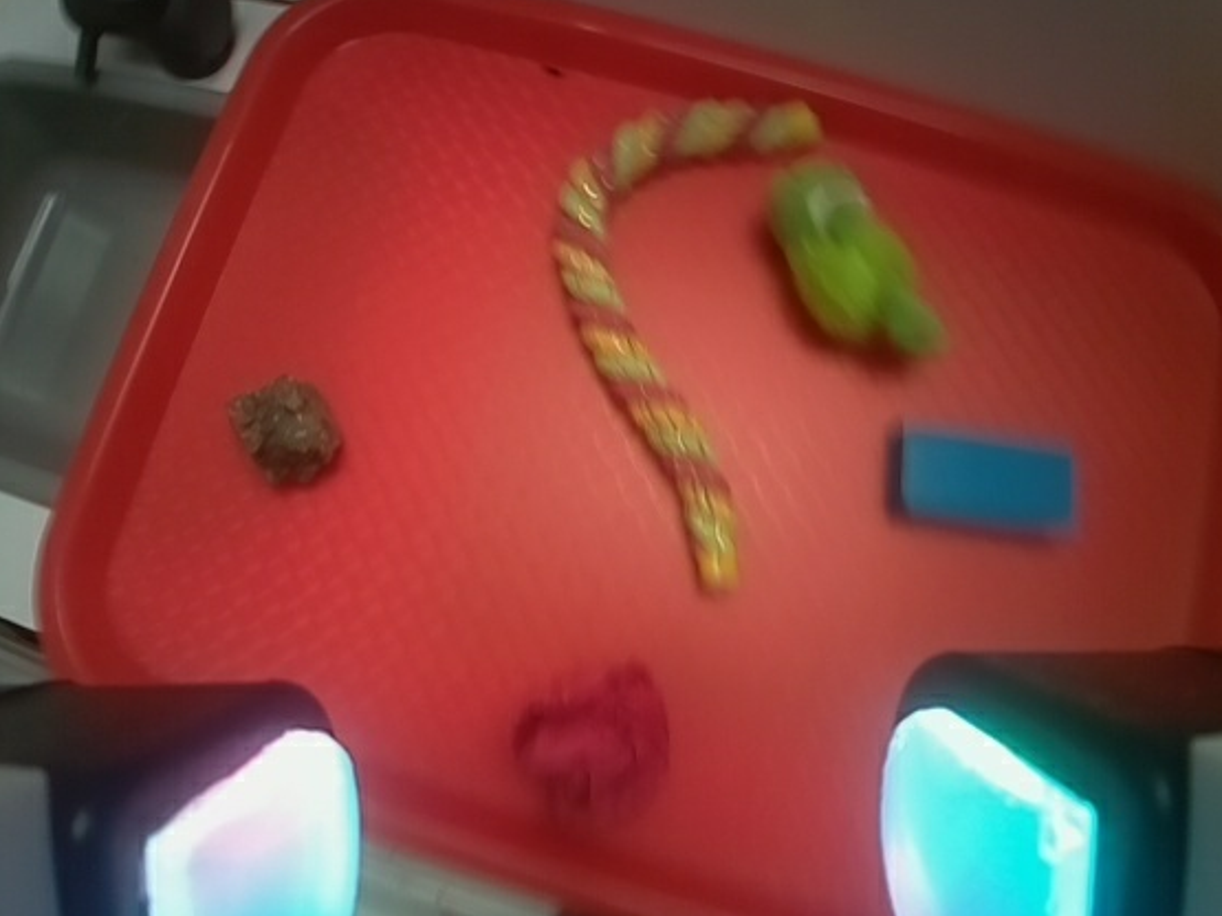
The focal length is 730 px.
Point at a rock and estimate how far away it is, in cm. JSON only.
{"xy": [287, 430], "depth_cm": 23.8}
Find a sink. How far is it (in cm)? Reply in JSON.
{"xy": [29, 274], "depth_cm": 28.5}
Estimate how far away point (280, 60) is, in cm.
27.1
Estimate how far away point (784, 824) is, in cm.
23.1
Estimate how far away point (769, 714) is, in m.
0.237
